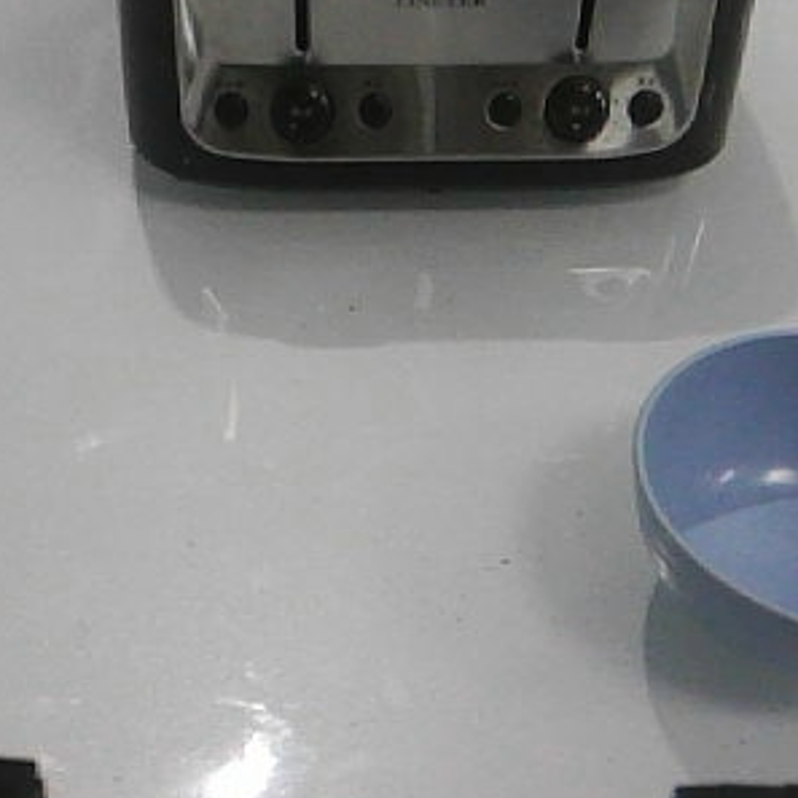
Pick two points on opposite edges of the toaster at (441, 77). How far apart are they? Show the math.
True span ≈ 25.9 cm
Edges: (124, 77), (734, 77)
Span in the image = 734 - 124 = 610 px
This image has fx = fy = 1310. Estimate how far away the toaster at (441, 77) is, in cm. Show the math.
Distance = focal length * true span / span in the image = 1310 * 25.9 / 610 = 55.6 cm
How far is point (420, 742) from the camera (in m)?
0.407
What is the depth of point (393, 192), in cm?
60.1
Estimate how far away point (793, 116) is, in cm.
65.4
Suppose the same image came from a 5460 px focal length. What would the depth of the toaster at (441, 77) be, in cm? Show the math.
Distance = focal length * true span / span in the image = 5460 * 25.9 / 610 = 231.8 cm
